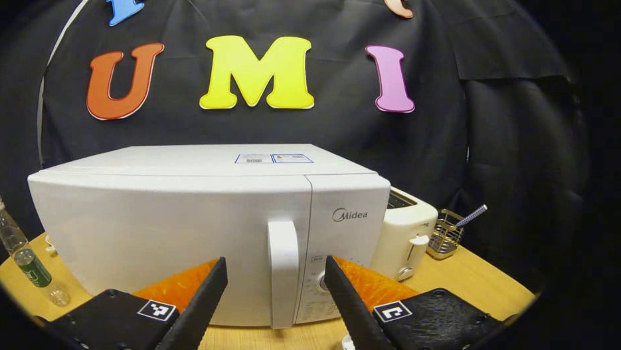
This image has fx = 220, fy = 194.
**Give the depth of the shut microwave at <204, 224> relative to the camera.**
0.141 metres

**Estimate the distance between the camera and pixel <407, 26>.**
0.583 metres

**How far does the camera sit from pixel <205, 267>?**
0.115 metres

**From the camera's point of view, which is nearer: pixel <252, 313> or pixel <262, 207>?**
pixel <262, 207>

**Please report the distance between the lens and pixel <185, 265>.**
0.147 metres

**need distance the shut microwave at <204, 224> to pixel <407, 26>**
0.969 metres

